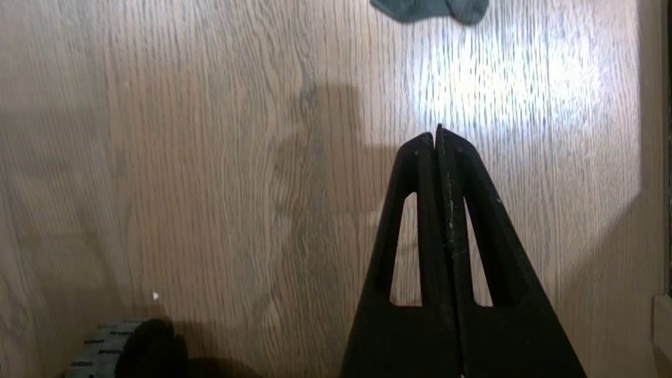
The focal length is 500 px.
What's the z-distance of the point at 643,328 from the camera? About 55.3 cm.
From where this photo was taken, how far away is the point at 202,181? Depth: 59.2 cm.
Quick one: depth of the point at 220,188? Somewhere near 59.1 cm.
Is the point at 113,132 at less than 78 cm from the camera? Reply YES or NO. YES
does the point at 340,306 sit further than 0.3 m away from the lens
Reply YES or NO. YES
